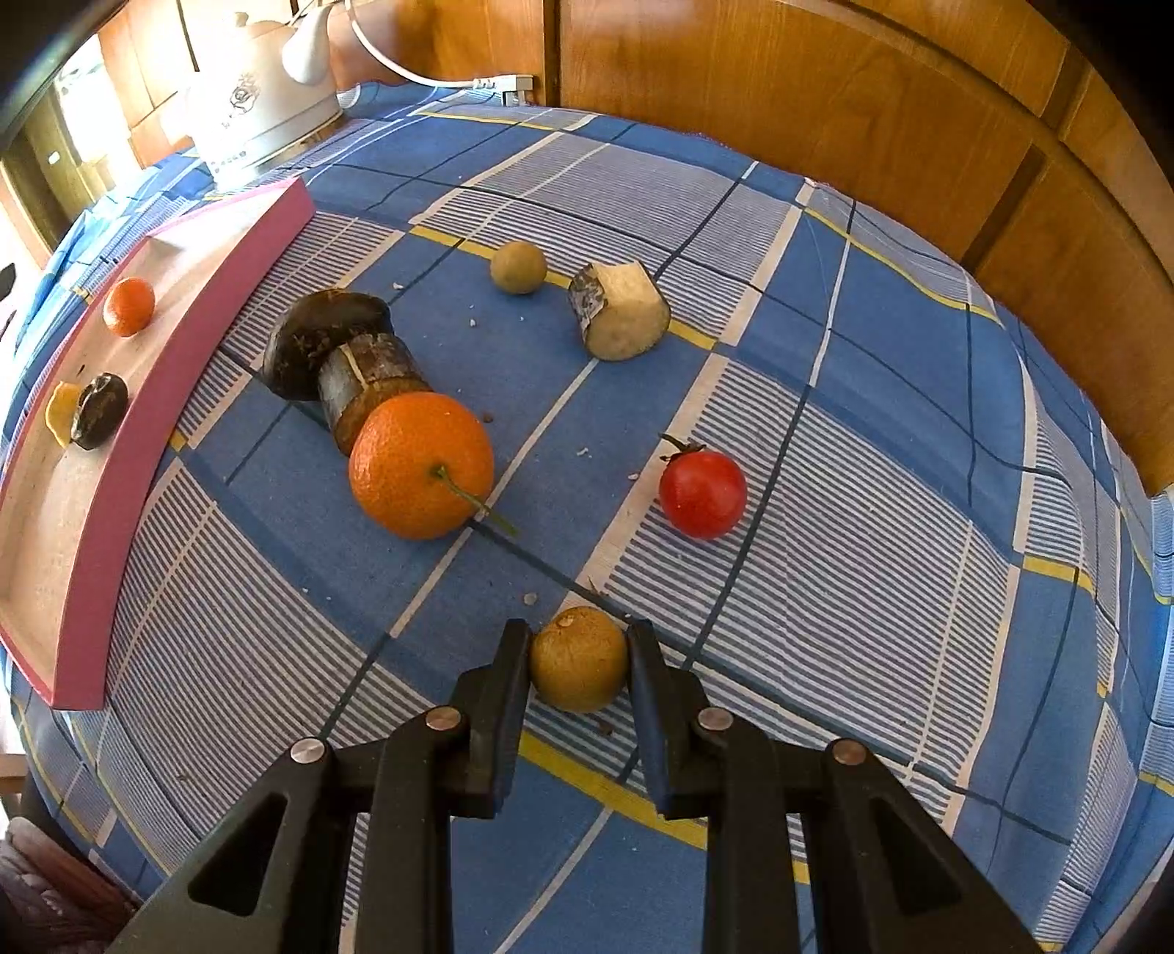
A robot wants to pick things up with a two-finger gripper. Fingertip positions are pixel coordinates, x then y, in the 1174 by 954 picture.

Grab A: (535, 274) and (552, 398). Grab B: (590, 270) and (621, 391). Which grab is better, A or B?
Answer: B

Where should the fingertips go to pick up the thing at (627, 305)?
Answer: [[528, 339], [697, 311]]

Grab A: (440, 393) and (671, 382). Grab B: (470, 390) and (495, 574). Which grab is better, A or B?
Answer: B

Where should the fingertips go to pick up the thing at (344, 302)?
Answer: [[324, 484], [457, 365]]

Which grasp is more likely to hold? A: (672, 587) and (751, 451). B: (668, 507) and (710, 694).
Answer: A

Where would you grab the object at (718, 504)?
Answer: [[632, 454], [759, 548]]

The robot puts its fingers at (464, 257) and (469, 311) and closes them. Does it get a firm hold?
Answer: No

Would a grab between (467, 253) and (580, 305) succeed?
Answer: No

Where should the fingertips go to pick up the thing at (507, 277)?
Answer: [[467, 280], [571, 269]]

